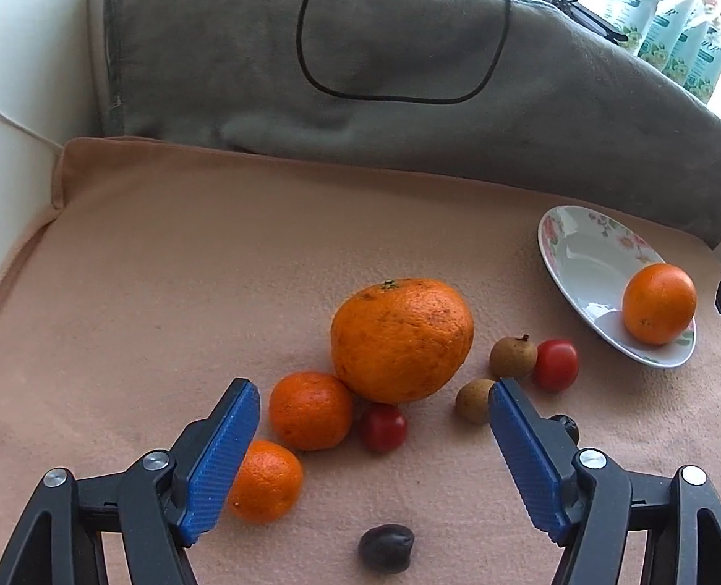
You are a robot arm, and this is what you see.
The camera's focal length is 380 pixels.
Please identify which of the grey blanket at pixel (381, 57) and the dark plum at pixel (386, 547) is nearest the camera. dark plum
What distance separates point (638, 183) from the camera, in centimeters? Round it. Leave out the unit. 34
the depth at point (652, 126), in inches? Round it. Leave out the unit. 11
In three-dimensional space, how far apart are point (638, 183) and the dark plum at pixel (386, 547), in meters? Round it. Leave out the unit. 0.44
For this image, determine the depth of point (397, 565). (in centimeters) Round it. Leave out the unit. 13
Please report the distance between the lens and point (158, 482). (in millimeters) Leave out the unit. 66
